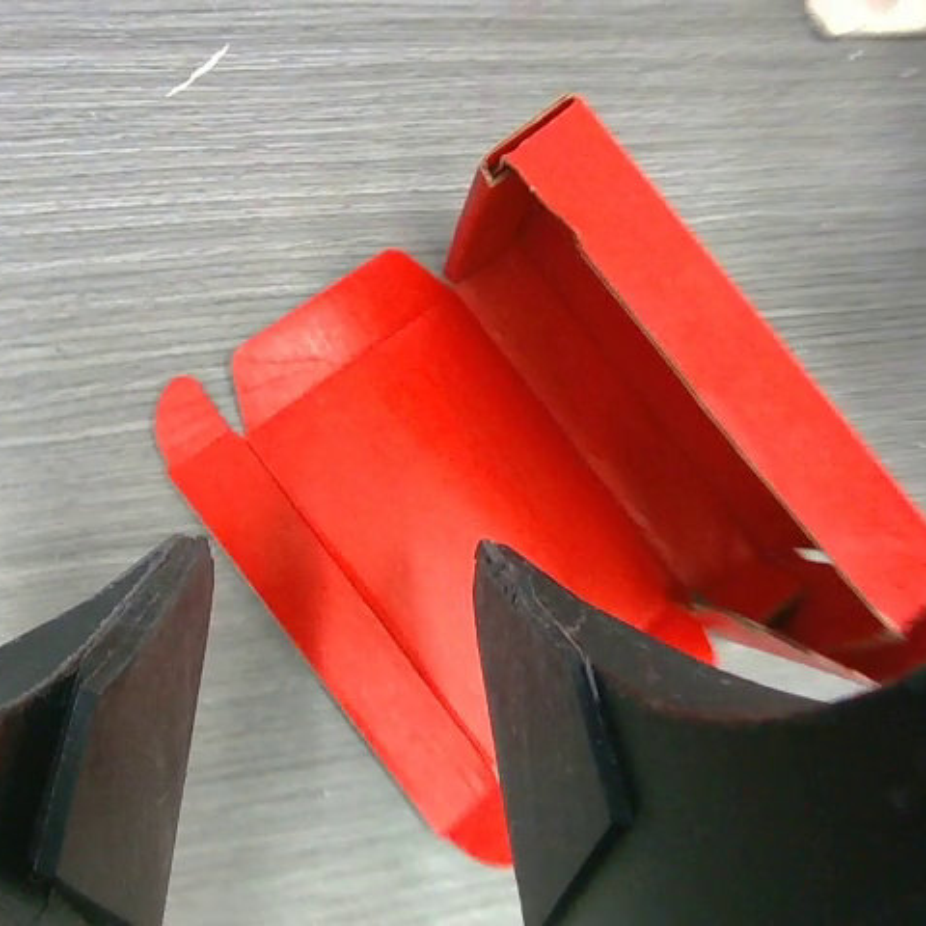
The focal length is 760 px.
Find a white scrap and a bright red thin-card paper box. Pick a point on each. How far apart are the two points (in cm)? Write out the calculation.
White scrap: at (222, 53), depth ≈ 23.6 cm
Bright red thin-card paper box: at (581, 404), depth ≈ 23.0 cm
Gap in the image plane ≈ 15.6 cm
Depth gap = 23.6 − 23.0 = 0.6 cm
Total distance = √(gap in the image plane² + depth gap²) = √(15.6² + 0.6²) = 15.6 cm
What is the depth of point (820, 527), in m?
0.145
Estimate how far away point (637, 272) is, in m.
0.149
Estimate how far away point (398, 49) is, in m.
0.245
